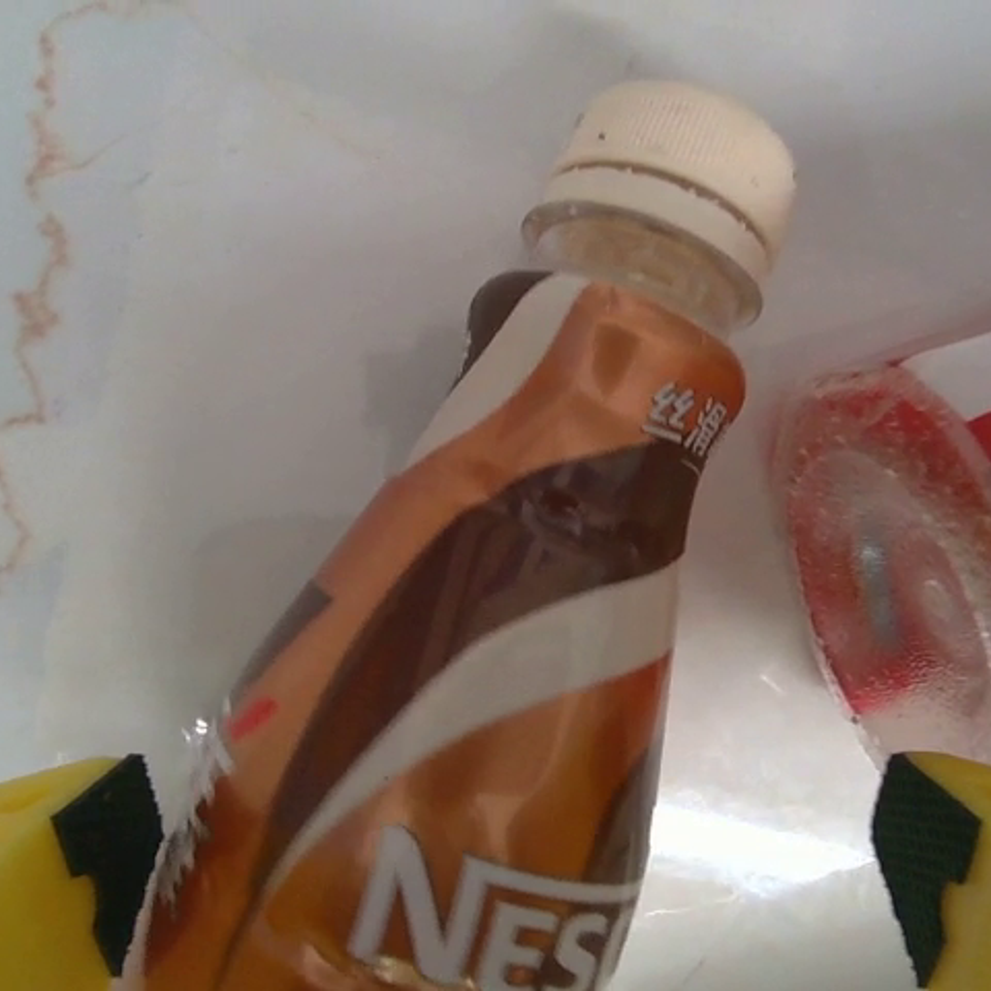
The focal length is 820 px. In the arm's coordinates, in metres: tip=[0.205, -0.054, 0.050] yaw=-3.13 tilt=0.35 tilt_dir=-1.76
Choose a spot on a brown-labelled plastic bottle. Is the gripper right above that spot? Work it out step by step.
Brown-labelled plastic bottle: at (517, 599)
Going straight down, the gripper lands at: (510, 796)
Gap right in the image ≈ 0.000 m
Gap up in the image ≈ 0.026 m
Image right, in the arm's axes = (cos(yaw), sin(yaw)) = (cos(-3.13), sin(-3.13)) = (-1.000, -0.012)
Image up, in the arm's axes = (-sin(yaw), cos(yaw)) = (0.012, -1.000)
Move = gap right × image right + gap up × image up = 0.000 × (-1.000, -0.012) + 0.026 × (0.012, -1.000) = (0.000, -0.026) m
New position = tip + move = (0.205, -0.054) + (0.000, -0.026) = (0.205, -0.080) m
Length of the move = √(0.000² + (-0.026)²) = 0.026 m
Lined up (within 0.02 m)? 0.026 ≥ 0.02, so no
